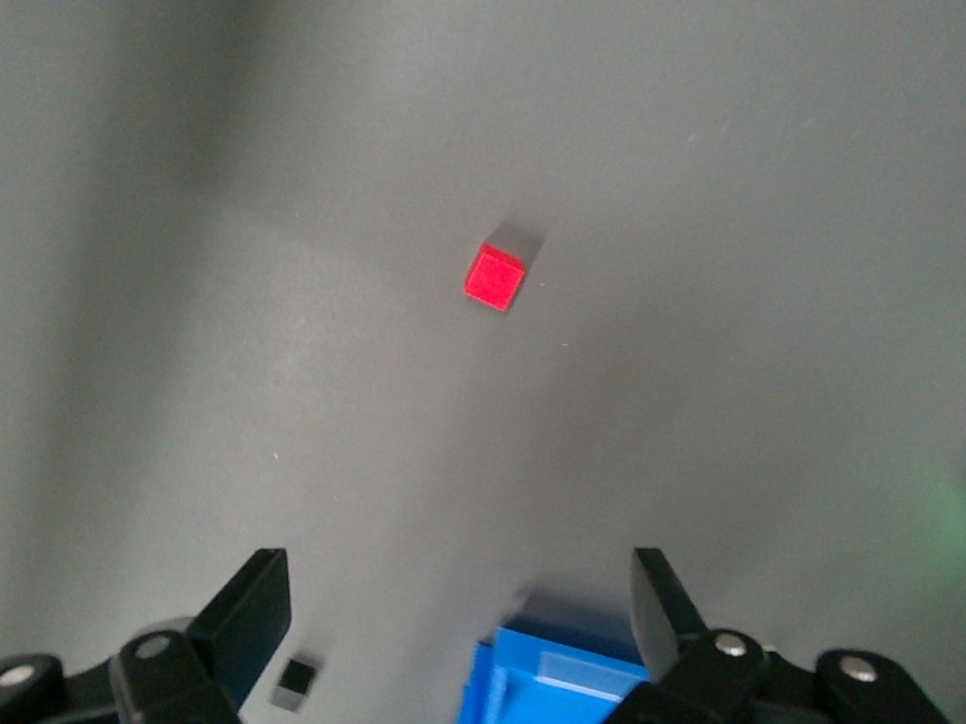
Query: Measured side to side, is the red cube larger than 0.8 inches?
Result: yes
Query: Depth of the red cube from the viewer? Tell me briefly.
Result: The red cube is at a depth of 18.0 inches.
